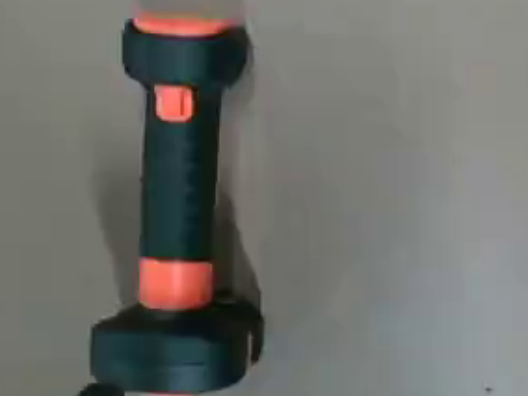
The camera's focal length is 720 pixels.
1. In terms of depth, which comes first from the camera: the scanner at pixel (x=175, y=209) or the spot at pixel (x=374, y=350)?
scanner at pixel (x=175, y=209)
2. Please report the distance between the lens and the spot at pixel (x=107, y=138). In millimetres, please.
386
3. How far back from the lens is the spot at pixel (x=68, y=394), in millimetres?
438
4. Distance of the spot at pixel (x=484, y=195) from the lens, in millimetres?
371
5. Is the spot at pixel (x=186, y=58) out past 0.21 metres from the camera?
Yes.
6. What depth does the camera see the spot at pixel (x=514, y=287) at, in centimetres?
38.5
